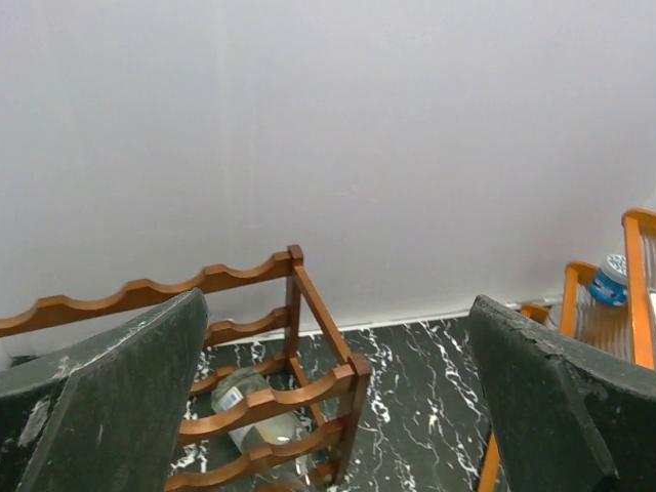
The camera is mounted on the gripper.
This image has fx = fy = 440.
Looking at point [456, 162] and point [350, 441], what sits nearer the lens is point [350, 441].
The estimated depth of point [655, 318] from the camera is 53 cm.
Point [166, 332] lies at roughly 12 cm from the camera.
Of point [208, 133] and point [141, 376], the one sitting further away is point [208, 133].
In camera coordinates, point [133, 103] has a depth of 57 cm.
Point [133, 103] and point [456, 162] sit about 49 cm from each other.
